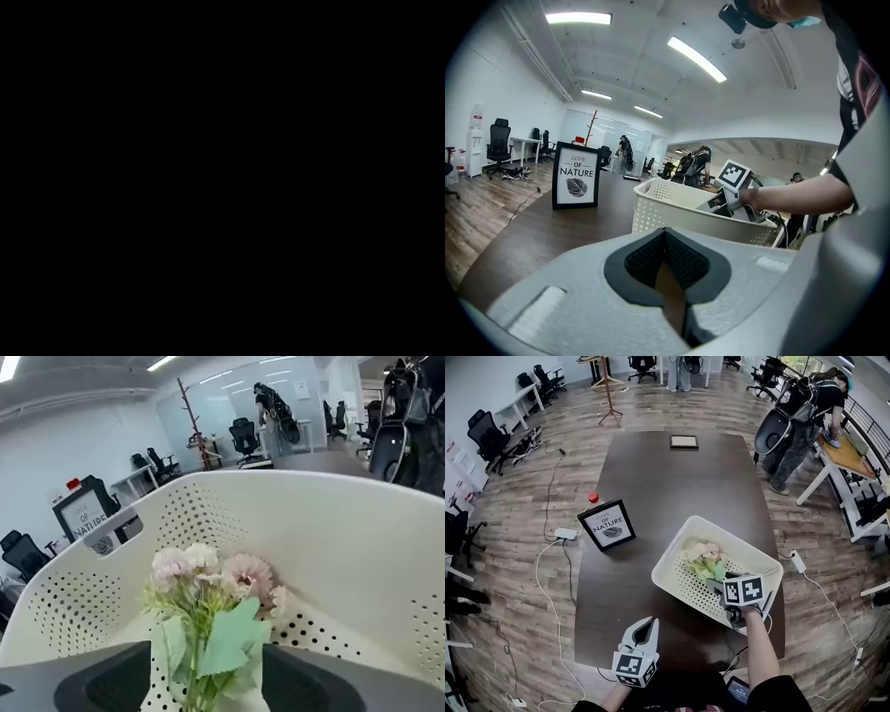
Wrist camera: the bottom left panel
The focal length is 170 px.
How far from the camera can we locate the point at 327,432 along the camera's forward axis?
3894 millimetres

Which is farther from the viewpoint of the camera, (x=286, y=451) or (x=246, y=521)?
(x=286, y=451)

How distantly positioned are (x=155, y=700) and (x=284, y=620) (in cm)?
16.1

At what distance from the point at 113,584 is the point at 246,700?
0.660 ft

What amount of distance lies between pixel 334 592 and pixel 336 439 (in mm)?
5543

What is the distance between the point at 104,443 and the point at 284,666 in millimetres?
4763

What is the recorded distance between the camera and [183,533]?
23.5 cm

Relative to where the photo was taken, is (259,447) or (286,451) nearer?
(286,451)

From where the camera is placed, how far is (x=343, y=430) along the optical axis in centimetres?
369.3

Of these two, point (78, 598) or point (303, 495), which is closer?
point (303, 495)

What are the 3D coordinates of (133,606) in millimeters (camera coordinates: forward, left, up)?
(209, 126, -100)

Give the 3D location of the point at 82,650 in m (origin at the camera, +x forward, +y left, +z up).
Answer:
(0.134, 0.165, -0.132)

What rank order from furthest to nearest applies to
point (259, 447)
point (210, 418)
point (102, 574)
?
point (210, 418) > point (259, 447) > point (102, 574)

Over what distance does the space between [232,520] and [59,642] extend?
0.790 ft

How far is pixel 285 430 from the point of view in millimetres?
2762

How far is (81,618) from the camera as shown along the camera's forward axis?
15.9cm

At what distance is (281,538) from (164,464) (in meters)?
5.372

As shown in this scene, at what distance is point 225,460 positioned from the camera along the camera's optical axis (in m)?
4.618

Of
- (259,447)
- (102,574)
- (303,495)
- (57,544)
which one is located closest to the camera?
(303,495)

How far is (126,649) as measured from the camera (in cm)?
6.3

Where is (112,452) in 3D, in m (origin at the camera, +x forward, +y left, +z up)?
(3.472, 2.531, 2.000)

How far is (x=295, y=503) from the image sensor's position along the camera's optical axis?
0.124m

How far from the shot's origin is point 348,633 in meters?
0.127
